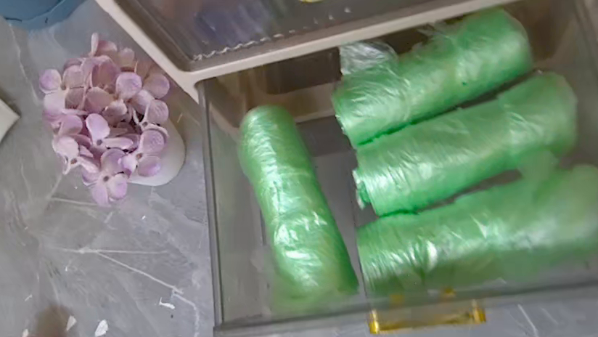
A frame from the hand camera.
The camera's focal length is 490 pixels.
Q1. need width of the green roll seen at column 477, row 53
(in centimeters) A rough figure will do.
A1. 3 centimeters

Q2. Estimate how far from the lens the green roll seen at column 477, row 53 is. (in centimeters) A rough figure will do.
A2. 24 centimeters

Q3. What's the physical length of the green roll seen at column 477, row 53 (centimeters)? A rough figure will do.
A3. 10 centimeters

